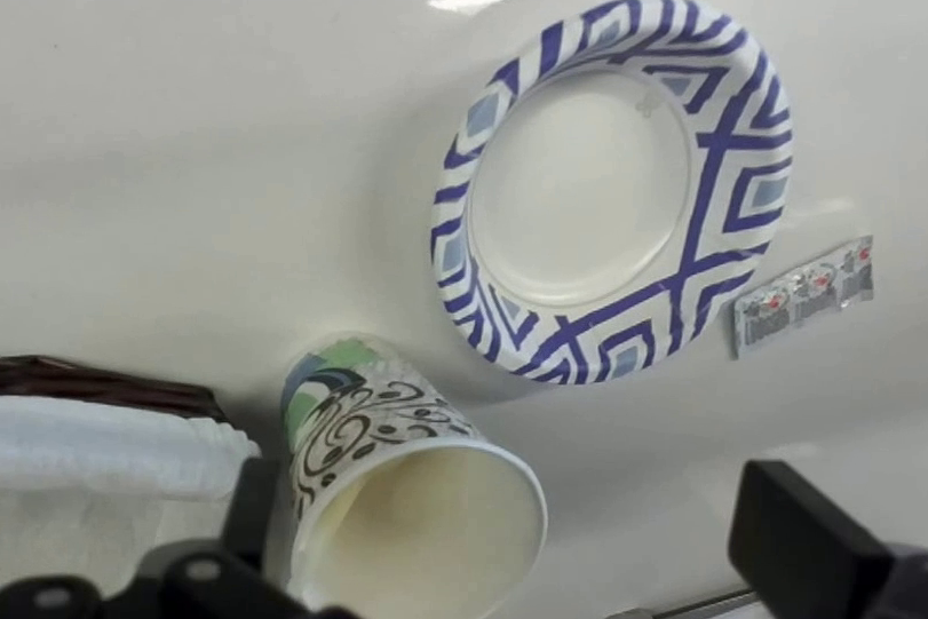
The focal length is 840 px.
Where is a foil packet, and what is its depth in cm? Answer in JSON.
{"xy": [803, 295], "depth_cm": 40.2}
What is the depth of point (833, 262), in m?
0.397
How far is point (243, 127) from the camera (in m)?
0.307
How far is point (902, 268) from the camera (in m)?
0.414
